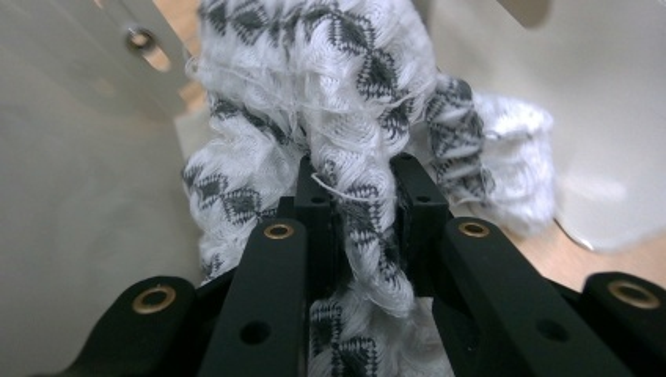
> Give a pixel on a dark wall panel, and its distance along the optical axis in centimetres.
no dark wall panel in this image
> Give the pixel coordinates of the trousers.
not in frame
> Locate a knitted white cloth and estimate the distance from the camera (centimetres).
(354, 118), 8.6 cm
